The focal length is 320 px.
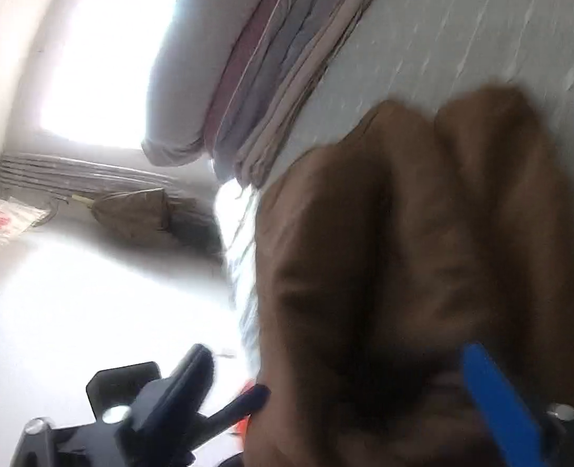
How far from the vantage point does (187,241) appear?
7.978 ft

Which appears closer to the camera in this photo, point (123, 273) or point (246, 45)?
point (246, 45)

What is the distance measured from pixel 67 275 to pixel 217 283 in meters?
1.086

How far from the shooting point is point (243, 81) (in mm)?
762

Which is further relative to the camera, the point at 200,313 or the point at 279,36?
the point at 200,313

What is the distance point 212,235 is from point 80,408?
163.9cm

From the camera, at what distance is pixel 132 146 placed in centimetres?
231.1

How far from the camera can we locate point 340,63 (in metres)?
0.642

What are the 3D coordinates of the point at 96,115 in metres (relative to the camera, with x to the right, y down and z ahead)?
(-1.526, -0.928, 2.118)

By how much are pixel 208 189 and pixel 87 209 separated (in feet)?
3.404

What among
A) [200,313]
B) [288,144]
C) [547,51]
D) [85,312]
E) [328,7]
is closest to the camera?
[547,51]

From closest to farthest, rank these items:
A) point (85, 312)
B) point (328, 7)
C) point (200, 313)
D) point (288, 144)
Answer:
point (328, 7) → point (288, 144) → point (85, 312) → point (200, 313)

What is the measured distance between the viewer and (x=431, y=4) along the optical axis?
357 millimetres

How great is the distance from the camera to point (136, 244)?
89.82 inches

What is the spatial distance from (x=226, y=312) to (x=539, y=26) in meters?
2.125

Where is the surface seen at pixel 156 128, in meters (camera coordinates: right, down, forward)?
(-0.362, -0.286, 0.807)

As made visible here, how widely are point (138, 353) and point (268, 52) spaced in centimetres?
146.5

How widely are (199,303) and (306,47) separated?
172.3 centimetres

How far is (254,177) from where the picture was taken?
923mm

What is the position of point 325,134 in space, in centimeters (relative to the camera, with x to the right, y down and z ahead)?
(6.8, -18.6, 58.8)

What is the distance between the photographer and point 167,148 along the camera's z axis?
85.8 centimetres

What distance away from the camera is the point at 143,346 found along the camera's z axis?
4.996 ft

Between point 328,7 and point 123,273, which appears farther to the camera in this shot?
point 123,273
